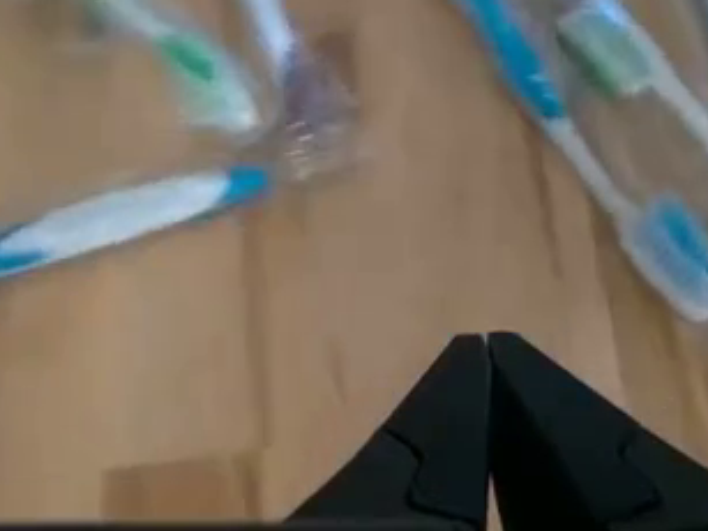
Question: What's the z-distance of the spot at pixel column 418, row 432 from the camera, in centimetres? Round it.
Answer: Approximately 7 centimetres

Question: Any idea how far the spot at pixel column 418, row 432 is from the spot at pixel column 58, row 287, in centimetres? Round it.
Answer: Approximately 16 centimetres

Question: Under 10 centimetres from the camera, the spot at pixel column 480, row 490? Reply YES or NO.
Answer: YES

